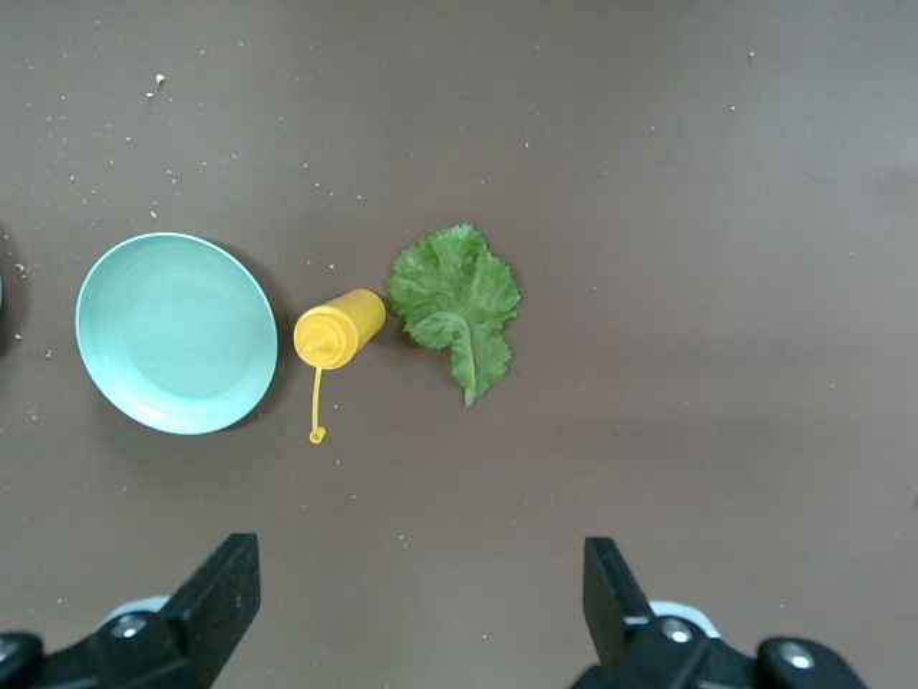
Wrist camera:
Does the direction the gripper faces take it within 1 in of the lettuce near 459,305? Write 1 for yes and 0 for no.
0
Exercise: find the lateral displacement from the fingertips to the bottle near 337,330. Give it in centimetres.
The sideways correction needed to align the end effector with the bottle near 337,330 is 7.6 cm to the left.
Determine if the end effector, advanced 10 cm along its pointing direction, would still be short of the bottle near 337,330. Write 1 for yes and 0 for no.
1
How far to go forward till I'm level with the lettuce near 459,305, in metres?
The lettuce near 459,305 lies ahead of the gripper tips, along the gripper axis, by 0.378 m.
